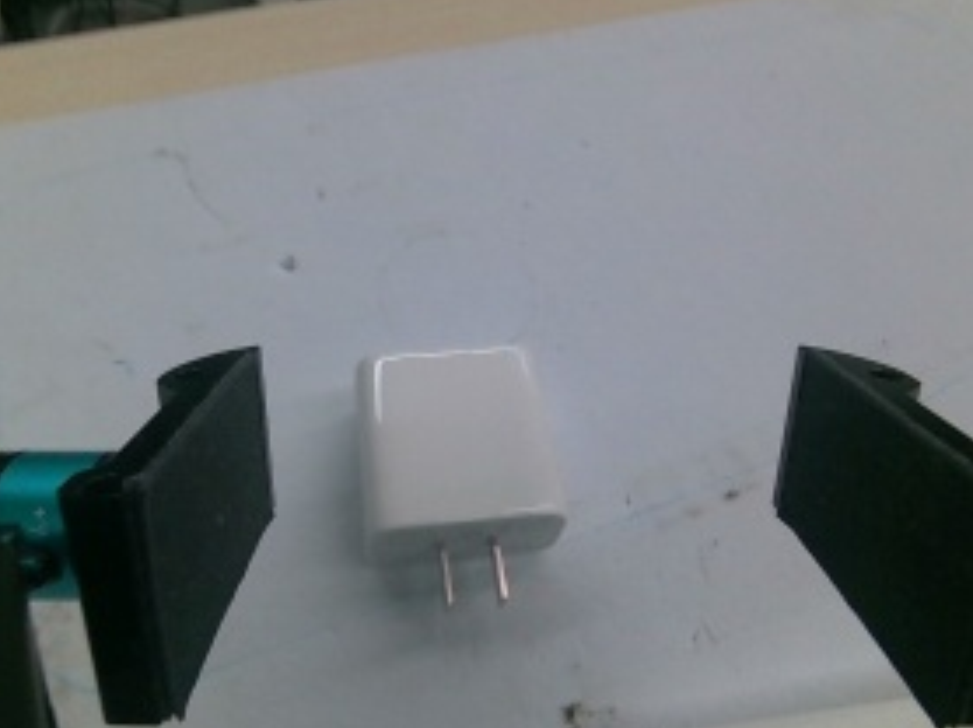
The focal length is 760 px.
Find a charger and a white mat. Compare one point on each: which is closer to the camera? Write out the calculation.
Charger: pixel (460, 453), depth ≈ 18.0 cm
White mat: pixel (694, 232), depth ≈ 26.4 cm
Depths: 18.0 < 26.4
Closer: charger
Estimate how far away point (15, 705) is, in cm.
4.9
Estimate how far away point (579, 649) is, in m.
0.186
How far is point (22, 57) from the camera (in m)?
0.308
